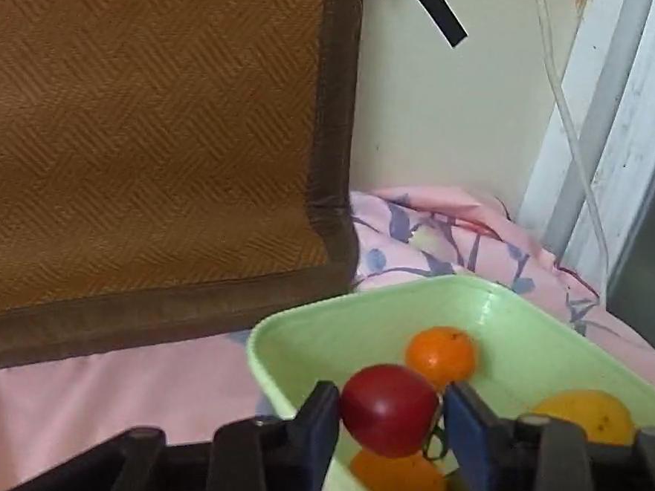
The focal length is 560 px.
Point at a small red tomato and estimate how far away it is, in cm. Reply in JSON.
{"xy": [387, 403], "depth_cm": 14.2}
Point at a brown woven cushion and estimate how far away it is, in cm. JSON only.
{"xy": [82, 18], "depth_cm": 26.1}
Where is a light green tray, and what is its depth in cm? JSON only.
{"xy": [532, 356], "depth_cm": 31.6}
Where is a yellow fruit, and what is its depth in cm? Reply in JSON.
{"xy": [598, 413], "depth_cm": 21.8}
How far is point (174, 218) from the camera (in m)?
0.360
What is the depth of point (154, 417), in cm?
24.8
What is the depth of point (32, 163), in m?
0.283
